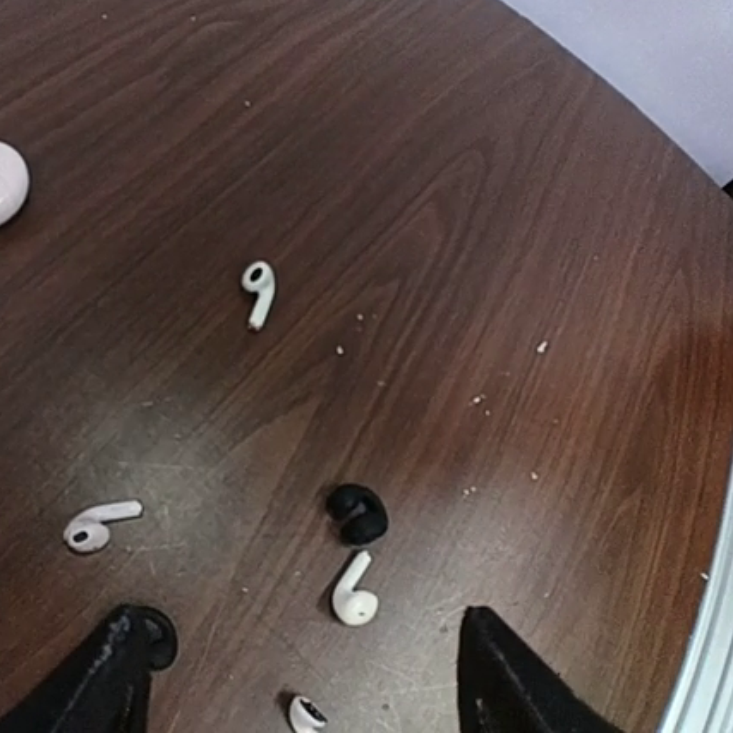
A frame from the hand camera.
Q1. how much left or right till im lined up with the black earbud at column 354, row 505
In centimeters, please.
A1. 2.1 centimeters right

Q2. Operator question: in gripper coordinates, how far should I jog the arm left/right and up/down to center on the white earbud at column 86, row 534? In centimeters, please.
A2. 7.9 centimeters left; 5.9 centimeters down

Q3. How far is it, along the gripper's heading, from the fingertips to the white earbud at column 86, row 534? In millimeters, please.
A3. about 83 millimeters

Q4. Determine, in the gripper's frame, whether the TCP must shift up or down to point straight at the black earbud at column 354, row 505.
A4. down

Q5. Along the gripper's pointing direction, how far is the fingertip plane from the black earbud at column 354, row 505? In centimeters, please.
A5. about 12.1 centimeters

